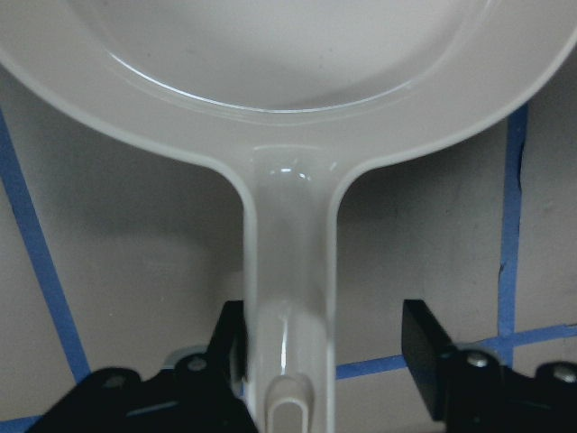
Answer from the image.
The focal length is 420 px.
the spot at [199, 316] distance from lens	0.222 metres
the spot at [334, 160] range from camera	0.157 metres
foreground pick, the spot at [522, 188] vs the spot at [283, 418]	the spot at [283, 418]
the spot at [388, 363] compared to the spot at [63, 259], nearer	the spot at [63, 259]
